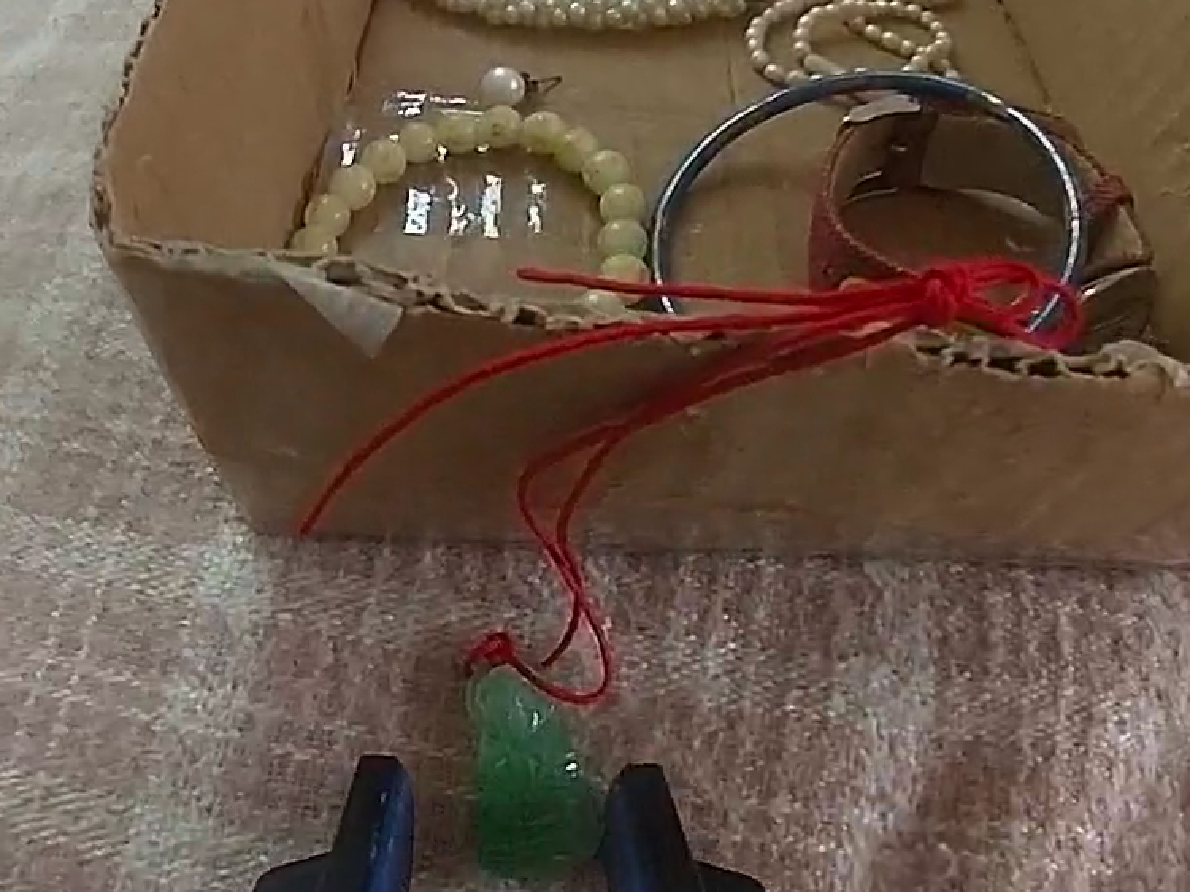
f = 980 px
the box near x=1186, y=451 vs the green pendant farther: green pendant
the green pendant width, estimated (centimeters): 1.4
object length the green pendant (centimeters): 2.6
